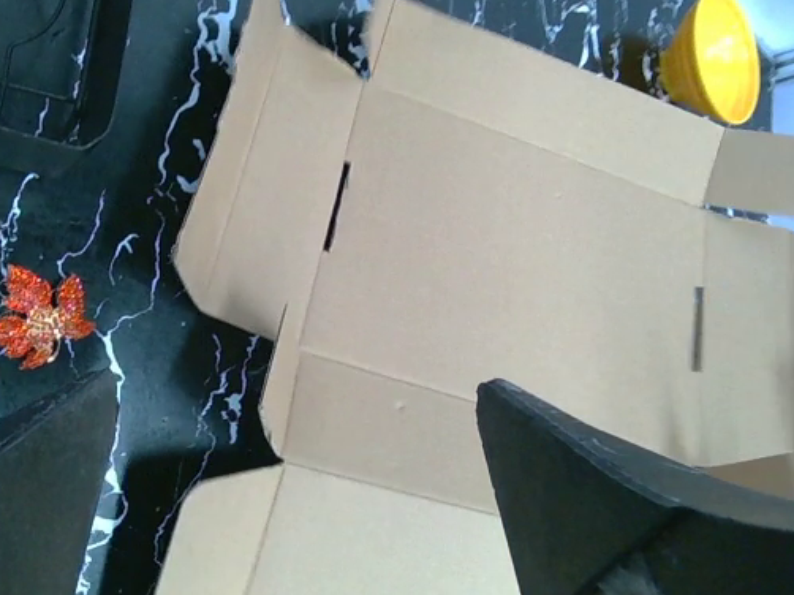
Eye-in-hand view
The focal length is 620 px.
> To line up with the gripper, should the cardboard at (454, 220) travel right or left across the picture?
left
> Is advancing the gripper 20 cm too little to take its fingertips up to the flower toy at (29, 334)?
no
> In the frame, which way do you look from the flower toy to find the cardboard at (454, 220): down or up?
up
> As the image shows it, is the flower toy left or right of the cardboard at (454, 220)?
left
